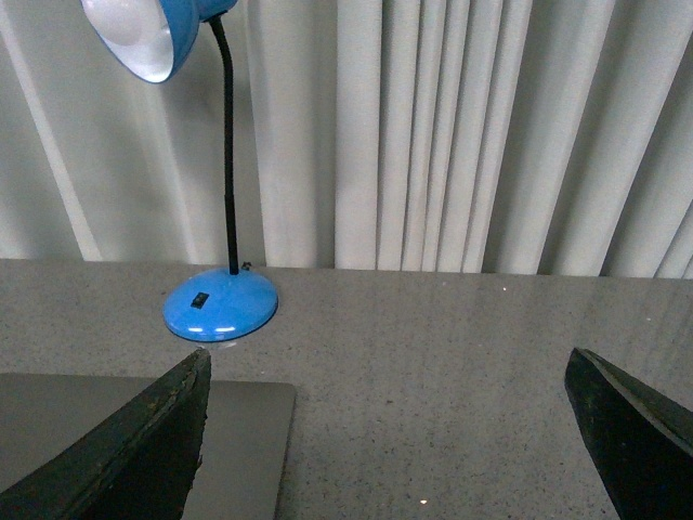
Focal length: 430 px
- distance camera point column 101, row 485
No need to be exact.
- 61 mm.
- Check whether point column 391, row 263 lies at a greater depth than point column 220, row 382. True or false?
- True.
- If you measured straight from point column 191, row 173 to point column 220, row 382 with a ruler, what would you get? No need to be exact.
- 287 mm.
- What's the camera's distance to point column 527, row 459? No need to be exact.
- 362 mm.
